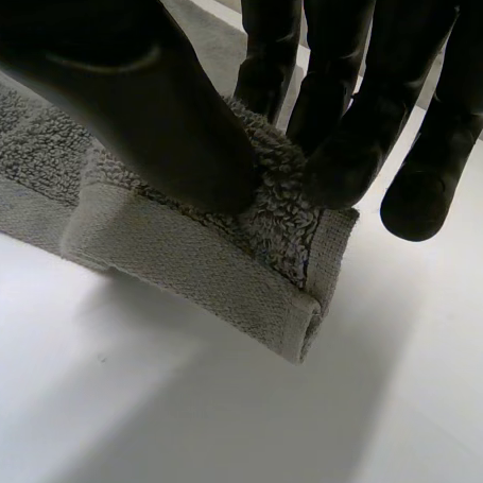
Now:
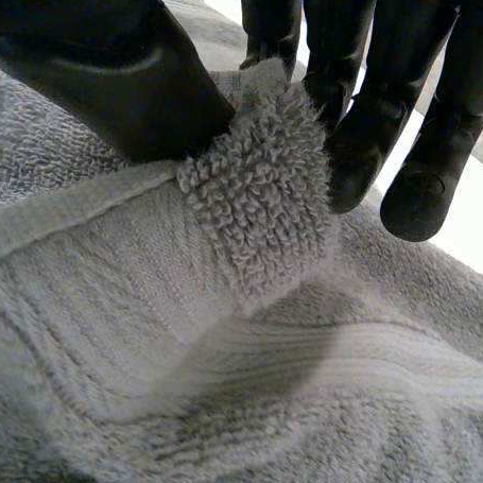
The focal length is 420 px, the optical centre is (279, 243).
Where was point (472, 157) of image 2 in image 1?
hidden
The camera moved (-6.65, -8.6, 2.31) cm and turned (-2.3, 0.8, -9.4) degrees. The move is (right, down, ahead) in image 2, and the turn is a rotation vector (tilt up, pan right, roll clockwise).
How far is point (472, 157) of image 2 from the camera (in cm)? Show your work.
Same point in image 1: hidden, so can't triangulate
Depth ≈ 60.1 cm
